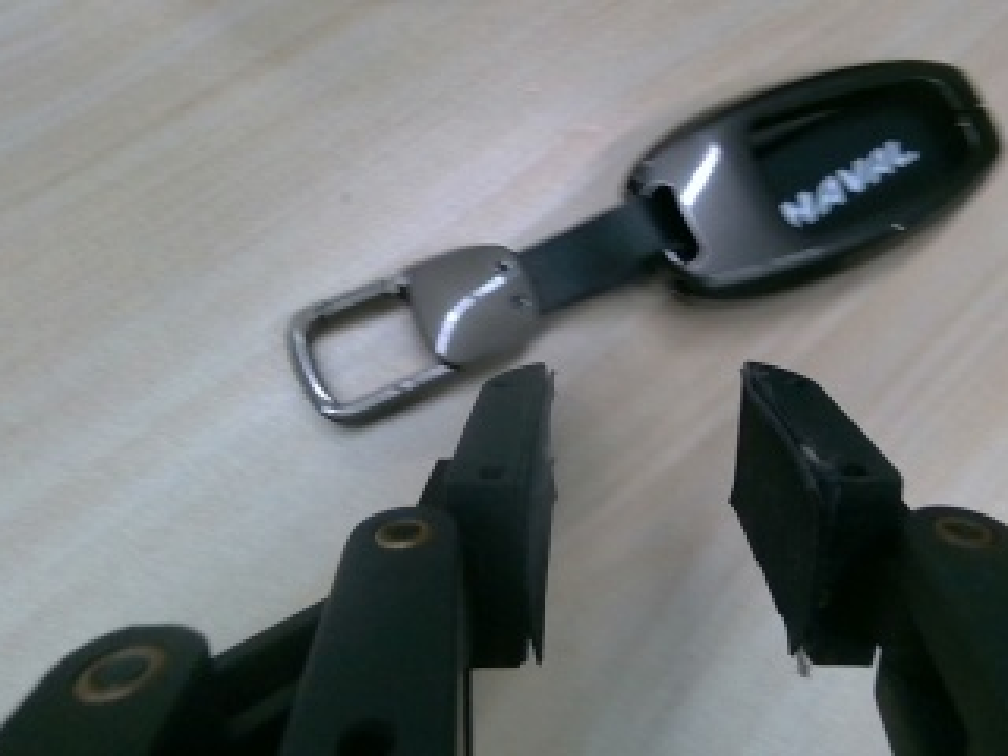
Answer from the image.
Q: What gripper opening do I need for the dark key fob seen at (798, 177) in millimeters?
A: I'd put it at 38 mm.
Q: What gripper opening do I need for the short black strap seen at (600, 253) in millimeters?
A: I'd put it at 13 mm.
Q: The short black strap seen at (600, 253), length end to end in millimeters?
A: 26 mm or so.
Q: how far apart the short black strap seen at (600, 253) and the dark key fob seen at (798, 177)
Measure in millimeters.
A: 43 mm or so.
